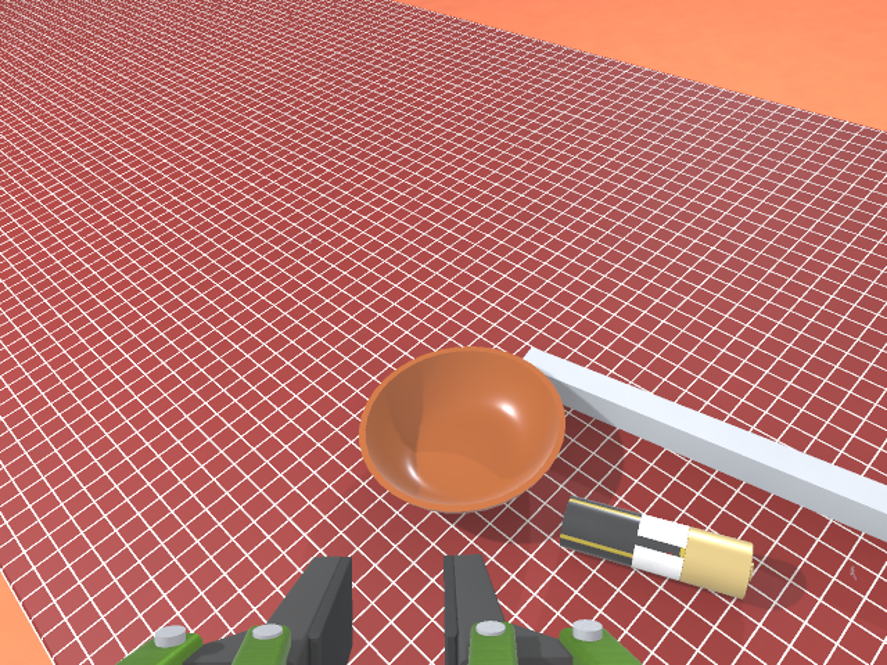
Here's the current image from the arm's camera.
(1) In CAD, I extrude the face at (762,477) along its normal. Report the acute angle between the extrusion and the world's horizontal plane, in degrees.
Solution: 0
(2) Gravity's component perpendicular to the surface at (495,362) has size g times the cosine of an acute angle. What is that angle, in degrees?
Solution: 63
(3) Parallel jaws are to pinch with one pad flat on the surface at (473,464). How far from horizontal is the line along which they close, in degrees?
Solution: 90
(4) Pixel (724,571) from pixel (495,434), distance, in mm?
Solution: 115
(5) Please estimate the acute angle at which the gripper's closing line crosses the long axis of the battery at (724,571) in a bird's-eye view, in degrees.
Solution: 23
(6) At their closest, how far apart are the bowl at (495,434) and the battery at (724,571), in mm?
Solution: 14
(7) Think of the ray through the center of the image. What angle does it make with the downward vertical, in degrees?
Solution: 46
